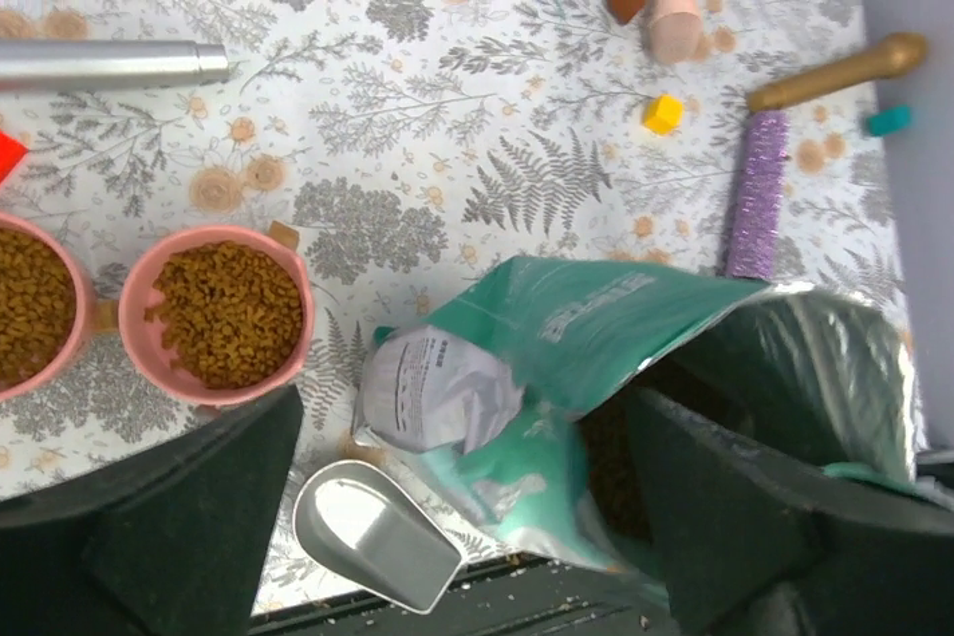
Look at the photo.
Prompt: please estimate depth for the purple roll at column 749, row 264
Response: About 55.7 cm.

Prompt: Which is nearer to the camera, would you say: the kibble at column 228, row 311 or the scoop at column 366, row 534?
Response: The kibble.

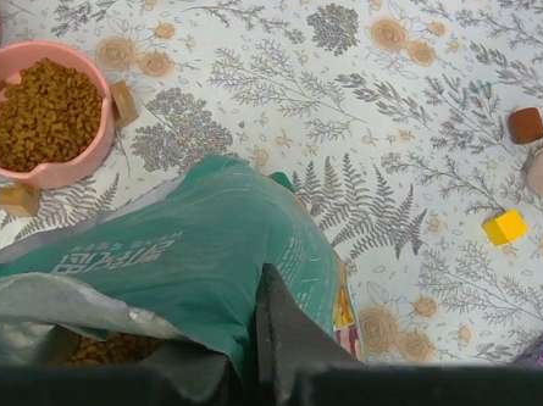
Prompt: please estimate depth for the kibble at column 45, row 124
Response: About 44.8 cm.

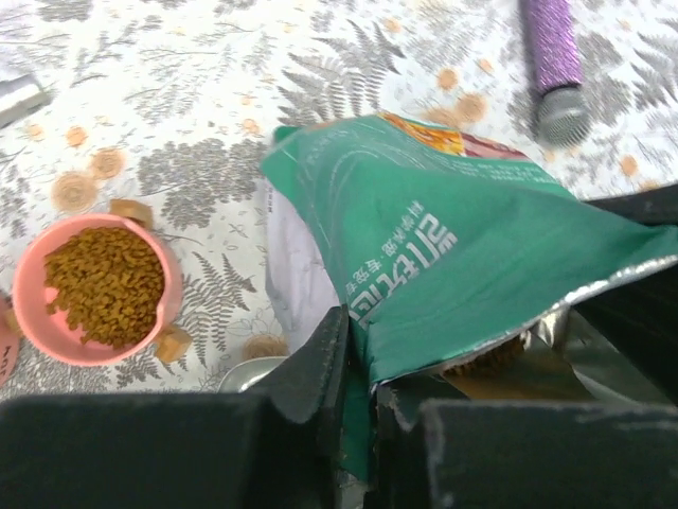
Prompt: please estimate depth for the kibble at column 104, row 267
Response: About 38.2 cm.

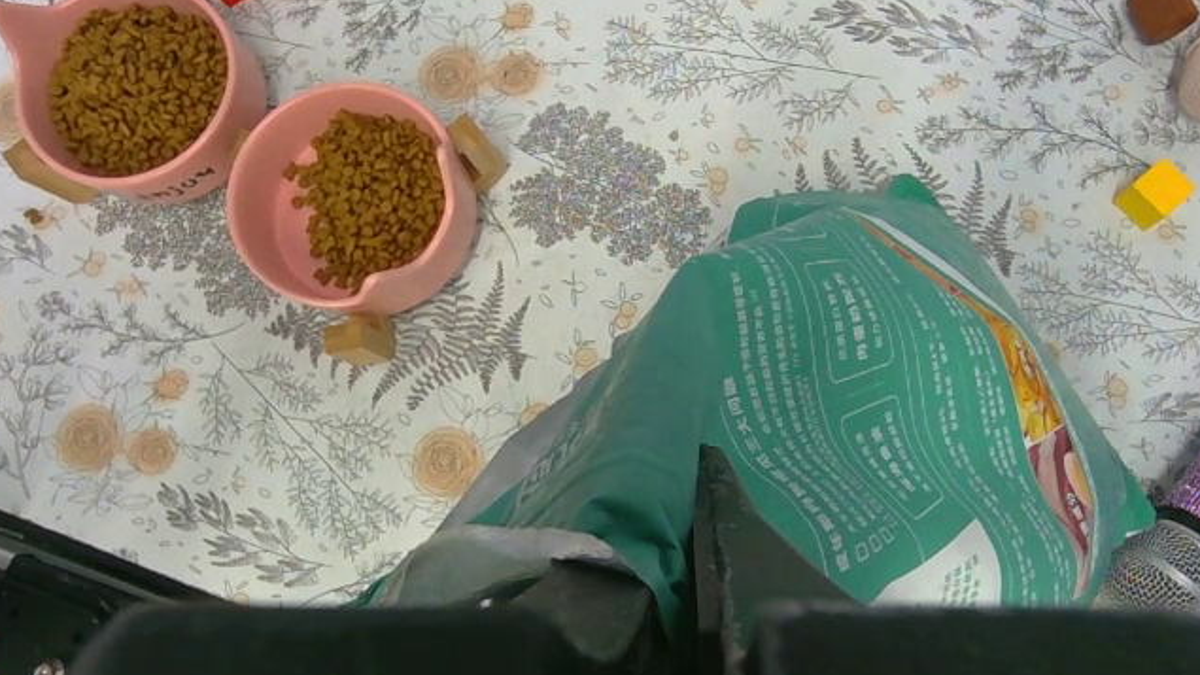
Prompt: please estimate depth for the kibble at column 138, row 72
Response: About 45.6 cm.

